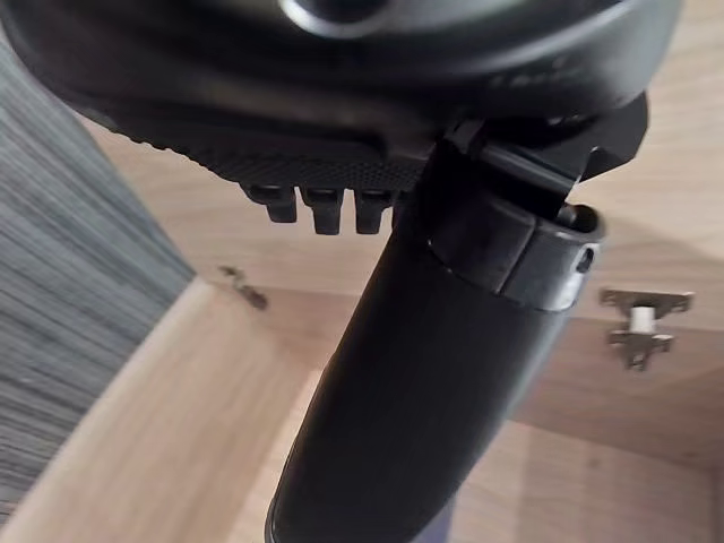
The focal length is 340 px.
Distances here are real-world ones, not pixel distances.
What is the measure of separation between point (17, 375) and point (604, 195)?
0.76 m

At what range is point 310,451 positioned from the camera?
0.07 meters

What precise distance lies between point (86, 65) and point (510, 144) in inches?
2.23

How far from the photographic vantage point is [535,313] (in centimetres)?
5.1

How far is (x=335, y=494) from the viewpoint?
6.6cm

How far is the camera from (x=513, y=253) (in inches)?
1.88

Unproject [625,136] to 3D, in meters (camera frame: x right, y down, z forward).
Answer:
(0.042, -0.026, 0.056)

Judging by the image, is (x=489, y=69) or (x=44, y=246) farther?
(x=44, y=246)

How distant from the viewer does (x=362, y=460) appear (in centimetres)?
6.2

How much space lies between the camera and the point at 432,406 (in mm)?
56

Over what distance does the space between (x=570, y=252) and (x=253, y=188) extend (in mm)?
97

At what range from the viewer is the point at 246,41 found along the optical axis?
0.04m

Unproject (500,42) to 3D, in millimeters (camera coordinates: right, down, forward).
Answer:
(14, -27, 37)

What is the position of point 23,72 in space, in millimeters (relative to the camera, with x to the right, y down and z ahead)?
(-508, -313, 472)

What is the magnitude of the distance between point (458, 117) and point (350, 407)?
0.05 m

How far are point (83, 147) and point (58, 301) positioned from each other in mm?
246

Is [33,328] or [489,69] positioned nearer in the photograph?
[489,69]

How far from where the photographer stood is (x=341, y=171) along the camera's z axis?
81mm

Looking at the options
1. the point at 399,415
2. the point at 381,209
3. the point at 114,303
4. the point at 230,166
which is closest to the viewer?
the point at 399,415

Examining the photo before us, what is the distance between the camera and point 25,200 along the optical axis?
0.49 meters

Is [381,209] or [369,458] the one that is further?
[381,209]

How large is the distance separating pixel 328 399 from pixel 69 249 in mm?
672

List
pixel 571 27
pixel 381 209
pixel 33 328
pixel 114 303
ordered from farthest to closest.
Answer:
pixel 114 303
pixel 33 328
pixel 381 209
pixel 571 27
